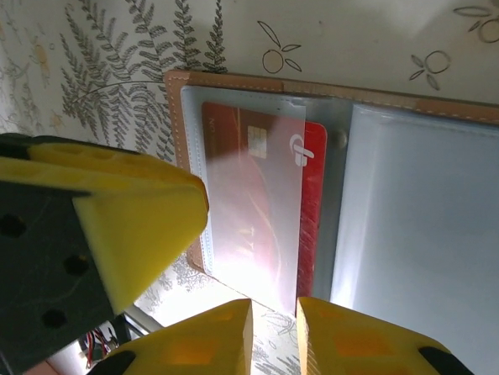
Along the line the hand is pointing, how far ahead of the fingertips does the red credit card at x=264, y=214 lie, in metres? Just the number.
0.042
